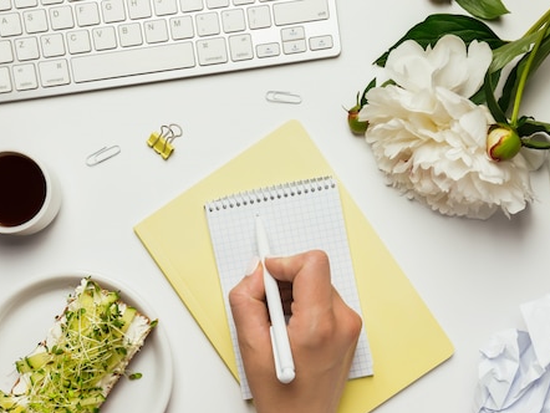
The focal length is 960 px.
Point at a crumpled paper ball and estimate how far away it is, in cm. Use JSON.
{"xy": [549, 378], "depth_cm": 69.8}
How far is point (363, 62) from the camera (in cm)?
71.5
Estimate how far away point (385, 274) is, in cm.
72.1
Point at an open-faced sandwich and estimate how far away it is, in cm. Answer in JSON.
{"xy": [72, 370], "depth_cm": 69.0}
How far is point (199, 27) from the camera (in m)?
0.70
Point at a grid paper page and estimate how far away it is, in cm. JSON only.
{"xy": [285, 236], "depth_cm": 71.7}
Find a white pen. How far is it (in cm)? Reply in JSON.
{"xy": [275, 314], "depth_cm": 66.4}
